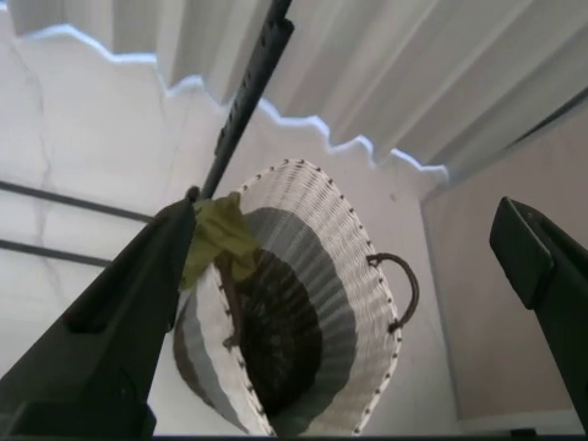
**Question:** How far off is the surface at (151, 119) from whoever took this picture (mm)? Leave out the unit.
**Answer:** 1204

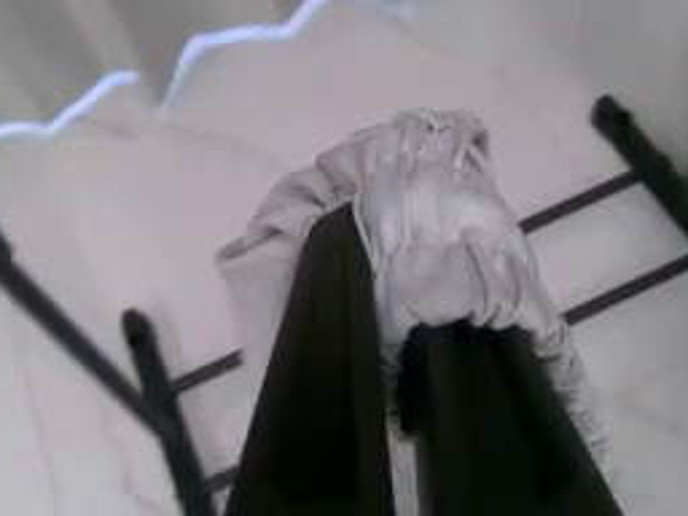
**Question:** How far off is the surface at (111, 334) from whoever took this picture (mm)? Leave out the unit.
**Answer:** 1180

